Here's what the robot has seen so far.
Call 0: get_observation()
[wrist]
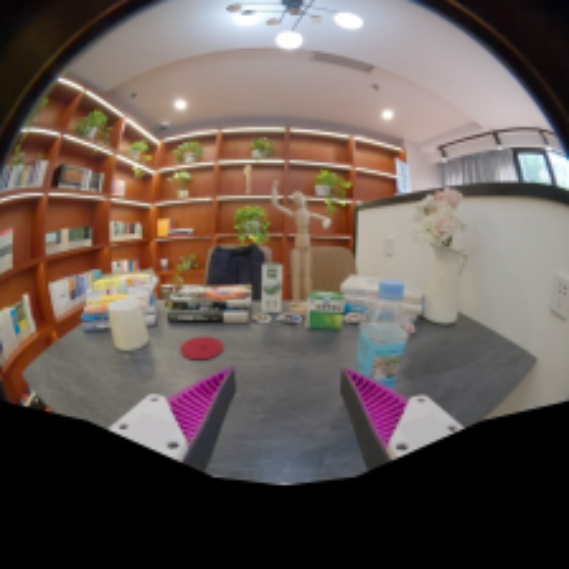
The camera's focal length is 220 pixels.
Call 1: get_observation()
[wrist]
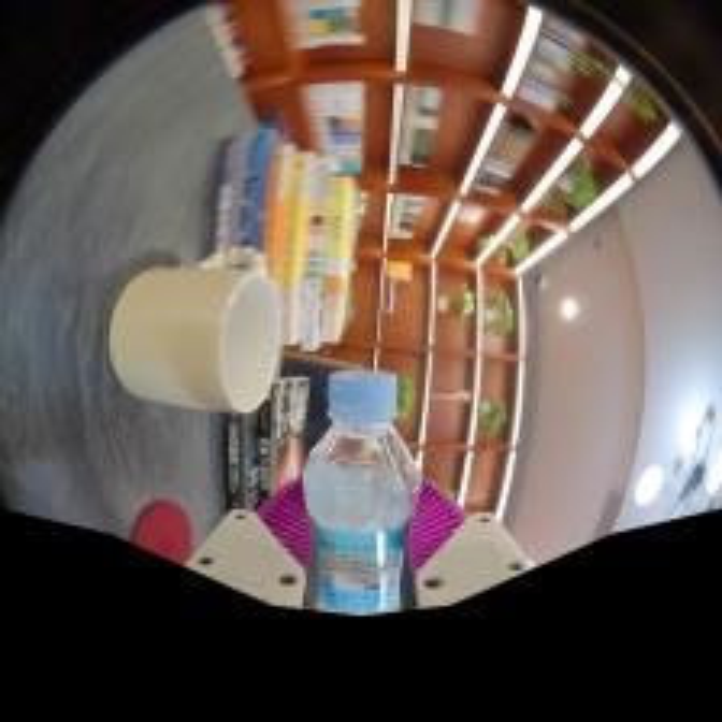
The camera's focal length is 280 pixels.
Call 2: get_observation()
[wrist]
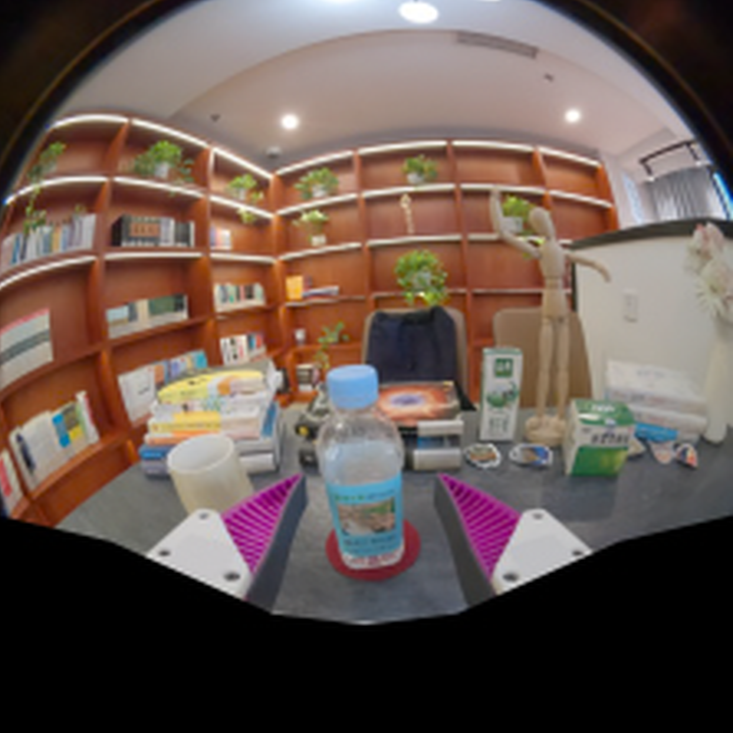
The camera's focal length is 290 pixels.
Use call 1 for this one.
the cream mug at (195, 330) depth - 10.8 centimeters
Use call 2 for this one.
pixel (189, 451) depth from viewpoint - 26.4 centimeters
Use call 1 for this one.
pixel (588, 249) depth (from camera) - 154.9 centimeters
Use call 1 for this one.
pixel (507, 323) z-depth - 217.8 centimeters
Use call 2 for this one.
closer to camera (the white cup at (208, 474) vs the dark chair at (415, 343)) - the white cup
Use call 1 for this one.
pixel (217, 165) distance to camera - 17.8 centimeters
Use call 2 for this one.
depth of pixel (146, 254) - 109.8 centimeters
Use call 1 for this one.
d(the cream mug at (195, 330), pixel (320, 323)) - 21.5 centimeters
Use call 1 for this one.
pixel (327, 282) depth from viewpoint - 30.1 centimeters
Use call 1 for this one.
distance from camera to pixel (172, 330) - 10.9 centimeters
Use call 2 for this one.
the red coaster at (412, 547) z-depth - 22.1 centimeters
